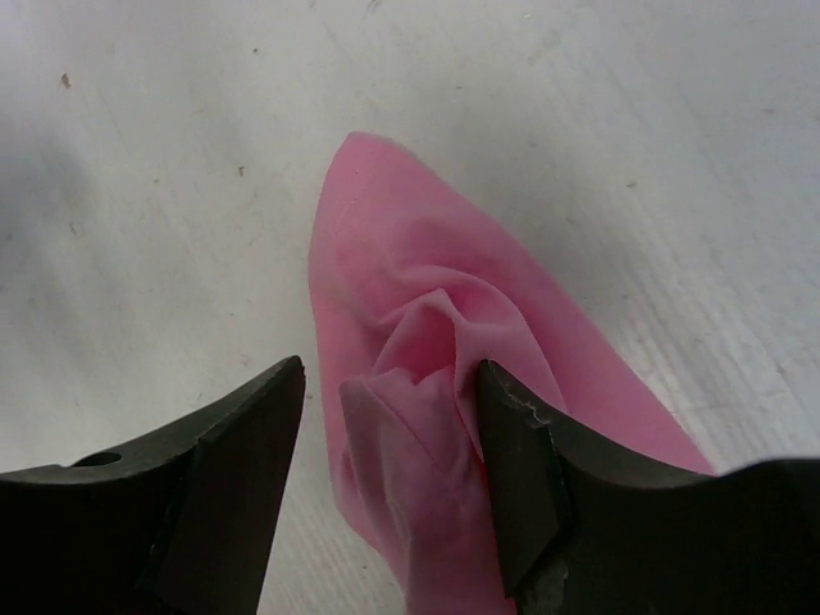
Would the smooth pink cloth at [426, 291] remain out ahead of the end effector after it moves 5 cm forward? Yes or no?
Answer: No.
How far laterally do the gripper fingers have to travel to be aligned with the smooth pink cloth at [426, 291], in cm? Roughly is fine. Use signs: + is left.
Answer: -1
